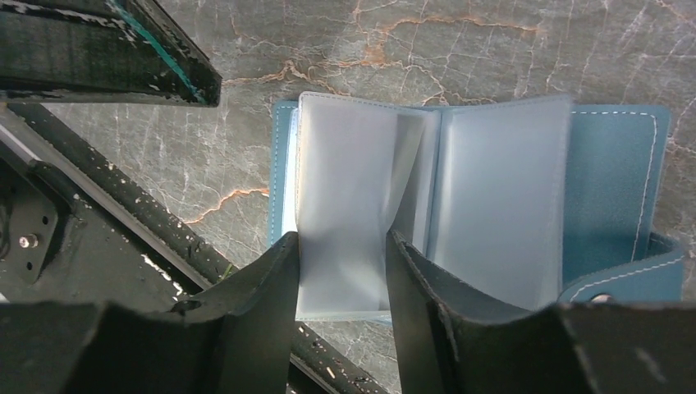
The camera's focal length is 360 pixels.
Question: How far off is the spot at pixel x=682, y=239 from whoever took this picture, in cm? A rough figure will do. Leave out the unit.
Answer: 13

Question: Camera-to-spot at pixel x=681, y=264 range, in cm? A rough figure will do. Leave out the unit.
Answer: 12

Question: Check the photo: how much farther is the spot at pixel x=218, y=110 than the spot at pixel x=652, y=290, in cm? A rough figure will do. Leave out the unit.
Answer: 8

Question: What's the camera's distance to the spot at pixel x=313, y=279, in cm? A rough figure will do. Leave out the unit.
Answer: 15

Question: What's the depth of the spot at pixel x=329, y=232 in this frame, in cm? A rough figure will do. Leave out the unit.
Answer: 14

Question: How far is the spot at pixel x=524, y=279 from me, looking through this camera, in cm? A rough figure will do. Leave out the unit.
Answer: 14

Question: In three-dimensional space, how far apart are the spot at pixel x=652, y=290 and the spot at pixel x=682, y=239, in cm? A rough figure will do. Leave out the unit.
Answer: 3

